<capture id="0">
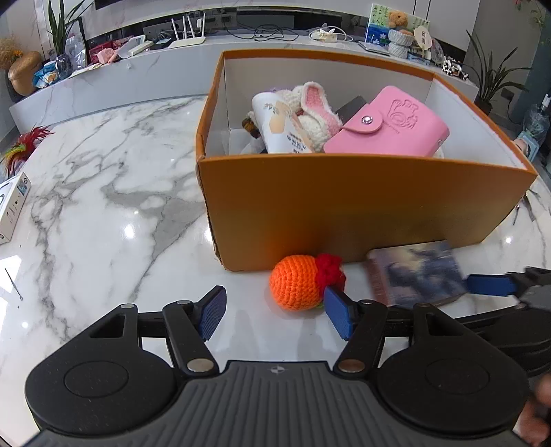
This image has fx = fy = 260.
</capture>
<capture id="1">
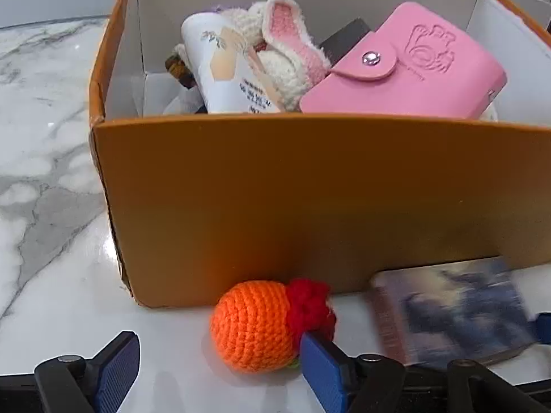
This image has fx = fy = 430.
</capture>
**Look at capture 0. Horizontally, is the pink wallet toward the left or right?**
right

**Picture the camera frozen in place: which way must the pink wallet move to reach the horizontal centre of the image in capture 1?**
left

